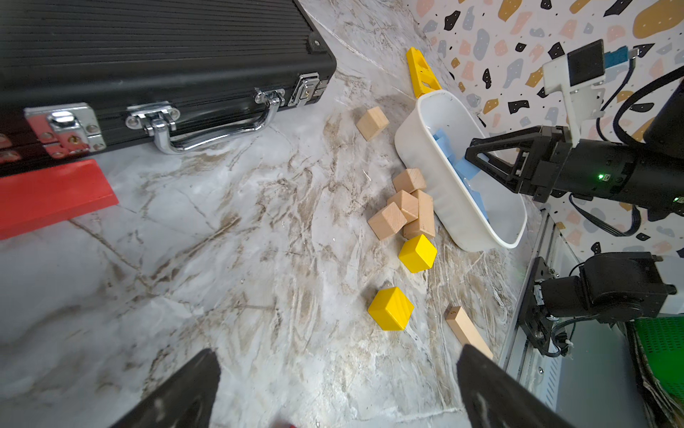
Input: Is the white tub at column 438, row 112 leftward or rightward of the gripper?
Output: Right.
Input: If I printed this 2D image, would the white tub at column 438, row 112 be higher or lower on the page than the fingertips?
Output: Higher.
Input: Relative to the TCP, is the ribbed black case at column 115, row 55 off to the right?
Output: No.
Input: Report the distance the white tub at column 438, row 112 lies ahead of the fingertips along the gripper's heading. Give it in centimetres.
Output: 39.8 centimetres.
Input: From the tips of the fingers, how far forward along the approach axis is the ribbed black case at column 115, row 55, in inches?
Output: 4.6 inches.
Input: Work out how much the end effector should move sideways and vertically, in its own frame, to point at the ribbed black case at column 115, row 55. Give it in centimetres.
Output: 14.1 centimetres to the left / 10.8 centimetres up.
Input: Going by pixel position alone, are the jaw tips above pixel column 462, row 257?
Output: No.
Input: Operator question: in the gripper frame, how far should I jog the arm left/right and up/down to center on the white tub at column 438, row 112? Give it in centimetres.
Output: 17.7 centimetres to the right / 5.9 centimetres up.
